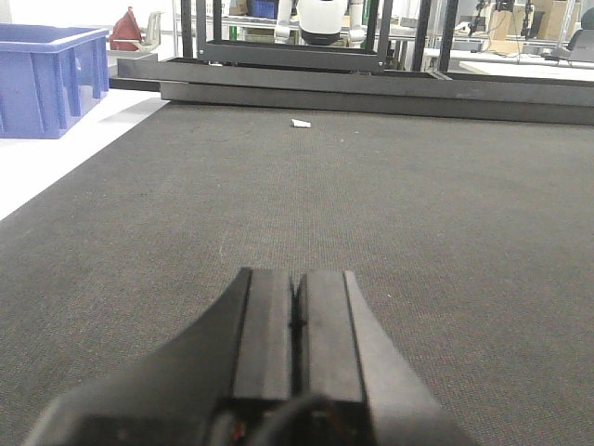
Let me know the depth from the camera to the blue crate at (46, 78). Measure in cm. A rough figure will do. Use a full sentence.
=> The z-distance from the camera to the blue crate at (46, 78) is 76 centimetres.
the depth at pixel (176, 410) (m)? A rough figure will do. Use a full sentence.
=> The distance between the lens and pixel (176, 410) is 0.06 metres.
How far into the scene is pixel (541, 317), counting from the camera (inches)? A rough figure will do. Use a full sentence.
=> The z-distance from the camera to pixel (541, 317) is 14 inches.
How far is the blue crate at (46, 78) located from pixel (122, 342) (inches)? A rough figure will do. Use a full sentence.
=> Between the blue crate at (46, 78) and pixel (122, 342), the distance is 25 inches.
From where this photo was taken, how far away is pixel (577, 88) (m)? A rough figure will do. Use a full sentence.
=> Relative to the camera, pixel (577, 88) sits at a depth of 0.94 metres.
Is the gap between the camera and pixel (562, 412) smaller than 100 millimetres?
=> No.
